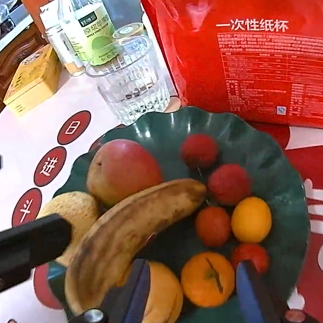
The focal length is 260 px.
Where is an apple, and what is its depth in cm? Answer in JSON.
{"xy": [123, 169], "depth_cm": 19.7}
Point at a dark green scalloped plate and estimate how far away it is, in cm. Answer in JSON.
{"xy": [289, 179], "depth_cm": 20.1}
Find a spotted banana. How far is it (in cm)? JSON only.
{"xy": [132, 233], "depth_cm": 16.5}
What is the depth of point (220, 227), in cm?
19.3
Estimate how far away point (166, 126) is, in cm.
26.2
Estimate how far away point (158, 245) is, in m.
0.22
